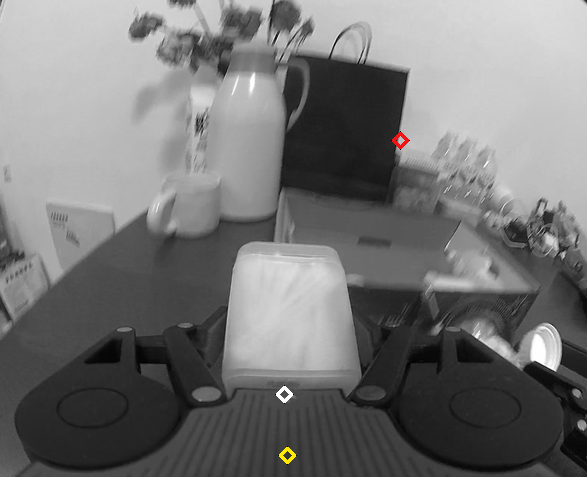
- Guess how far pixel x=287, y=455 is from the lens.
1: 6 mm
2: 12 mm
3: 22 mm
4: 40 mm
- 4: 40 mm
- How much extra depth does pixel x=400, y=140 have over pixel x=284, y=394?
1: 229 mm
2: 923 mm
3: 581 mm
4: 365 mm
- 3: 581 mm
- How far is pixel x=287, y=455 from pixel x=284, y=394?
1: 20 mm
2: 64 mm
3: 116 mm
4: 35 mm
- 1: 20 mm
